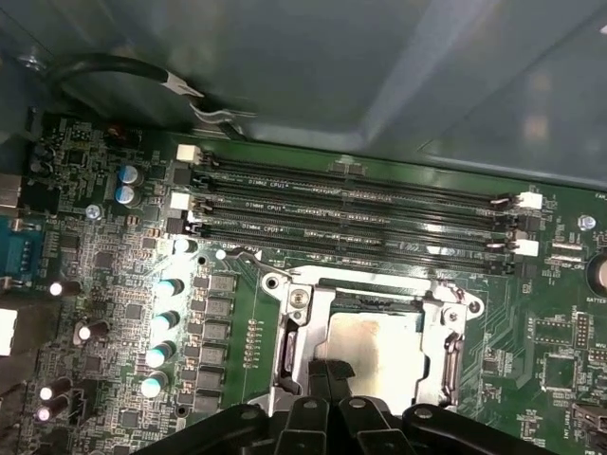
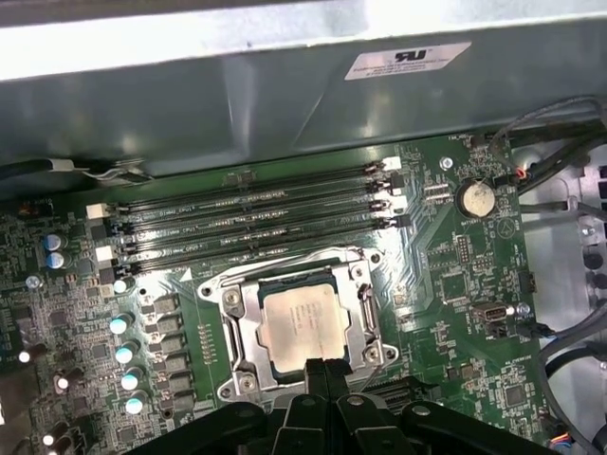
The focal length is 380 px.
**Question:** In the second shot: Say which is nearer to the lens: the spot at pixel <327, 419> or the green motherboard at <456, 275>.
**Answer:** The spot at pixel <327, 419> is in front.

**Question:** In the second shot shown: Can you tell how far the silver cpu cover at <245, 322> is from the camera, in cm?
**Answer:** 19.7 centimeters or so.

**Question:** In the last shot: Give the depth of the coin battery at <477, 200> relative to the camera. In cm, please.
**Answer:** The coin battery at <477, 200> sits about 21.5 centimeters away.

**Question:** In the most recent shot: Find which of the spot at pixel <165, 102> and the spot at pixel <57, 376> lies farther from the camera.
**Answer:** The spot at pixel <57, 376> is the more distant one.

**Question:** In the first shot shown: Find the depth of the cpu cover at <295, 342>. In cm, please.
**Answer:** It's roughly 16.3 centimeters from the lens.

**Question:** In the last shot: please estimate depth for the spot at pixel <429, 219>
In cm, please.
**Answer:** That's 21.8 centimeters.

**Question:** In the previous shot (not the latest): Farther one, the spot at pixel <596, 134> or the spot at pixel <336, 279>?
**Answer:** The spot at pixel <336, 279> is more distant.

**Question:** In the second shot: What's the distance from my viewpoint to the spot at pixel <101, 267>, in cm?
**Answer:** 17.5 centimeters, roughly.

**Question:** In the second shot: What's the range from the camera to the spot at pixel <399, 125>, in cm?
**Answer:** Roughly 17.4 centimeters.

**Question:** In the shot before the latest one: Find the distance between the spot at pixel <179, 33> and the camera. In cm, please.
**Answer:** Maybe 10.2 centimeters.

